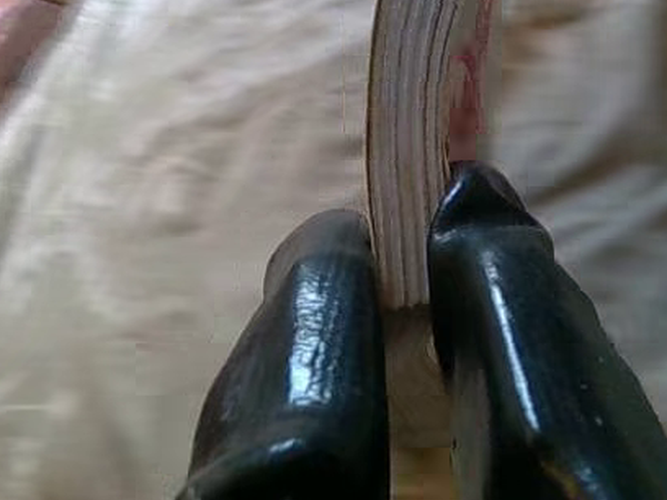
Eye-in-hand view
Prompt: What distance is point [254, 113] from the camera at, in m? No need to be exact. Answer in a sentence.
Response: The range from the camera to point [254, 113] is 0.42 m.

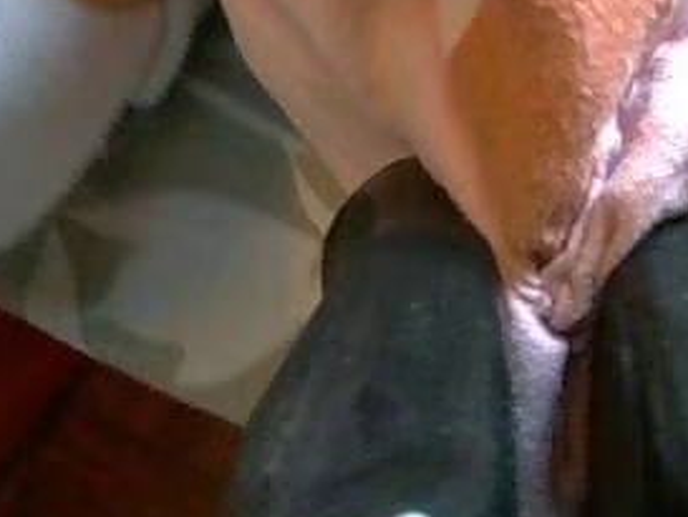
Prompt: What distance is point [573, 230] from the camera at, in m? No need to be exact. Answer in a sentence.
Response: The range from the camera to point [573, 230] is 0.07 m.

